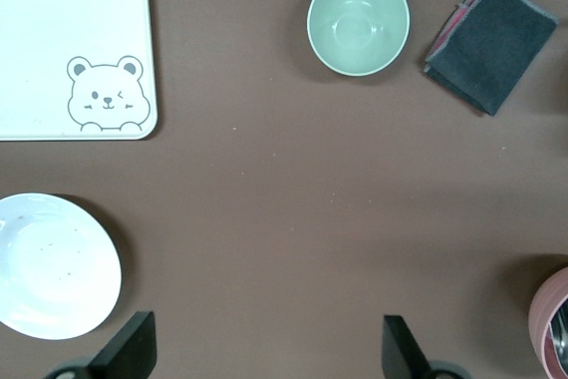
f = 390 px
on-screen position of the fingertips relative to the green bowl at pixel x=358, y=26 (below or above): below
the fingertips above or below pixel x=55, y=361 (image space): above
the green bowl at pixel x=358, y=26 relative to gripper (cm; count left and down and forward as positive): [-9.2, -22.1, 35.6]
